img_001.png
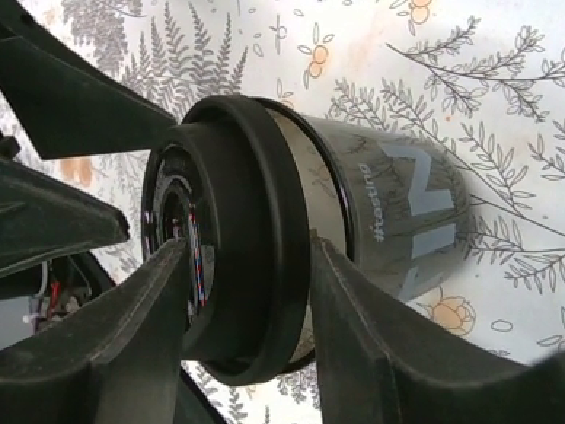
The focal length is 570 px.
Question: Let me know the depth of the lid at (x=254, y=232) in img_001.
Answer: Around 14.7 cm.

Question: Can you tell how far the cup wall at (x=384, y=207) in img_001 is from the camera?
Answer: I'd say 17.1 cm.

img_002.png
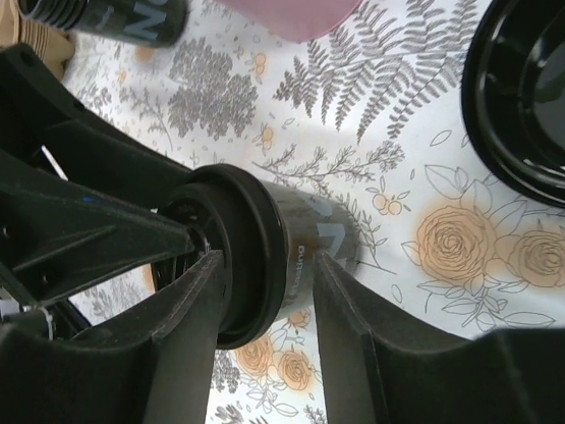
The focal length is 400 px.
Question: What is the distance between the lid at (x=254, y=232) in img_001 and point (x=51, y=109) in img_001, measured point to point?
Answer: 14.8 cm

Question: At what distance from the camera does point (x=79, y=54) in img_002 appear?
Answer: Estimated at 52.7 cm.

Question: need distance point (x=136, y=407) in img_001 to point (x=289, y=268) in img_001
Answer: It's about 6.8 cm.

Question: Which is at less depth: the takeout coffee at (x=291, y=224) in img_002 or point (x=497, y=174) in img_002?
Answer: Point (x=497, y=174) in img_002, I think.

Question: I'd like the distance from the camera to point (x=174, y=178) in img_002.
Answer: Approximately 21.2 cm.

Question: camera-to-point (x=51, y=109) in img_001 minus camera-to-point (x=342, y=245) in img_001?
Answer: 9.2 cm behind.

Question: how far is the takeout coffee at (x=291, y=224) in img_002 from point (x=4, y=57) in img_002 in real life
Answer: About 15.6 cm.

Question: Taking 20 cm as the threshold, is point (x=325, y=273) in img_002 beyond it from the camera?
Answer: no

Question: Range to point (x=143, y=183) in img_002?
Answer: Maybe 21.3 cm.

